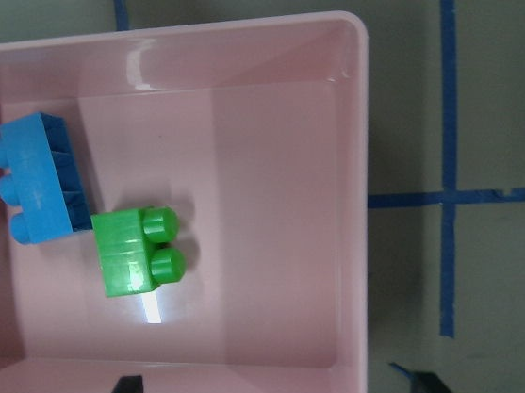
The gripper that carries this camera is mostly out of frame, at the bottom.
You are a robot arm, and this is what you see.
Moving straight along its axis, the tool tip reaches the level of the green block near (132, 236) after one hundred sixty-six millimetres.
I need to move sideways to line up with the green block near (132, 236), and the move is ninety-three millimetres left.
Moving straight along its axis, the tool tip reaches the level of the blue block near (31, 146) after one hundred eighty-three millimetres.
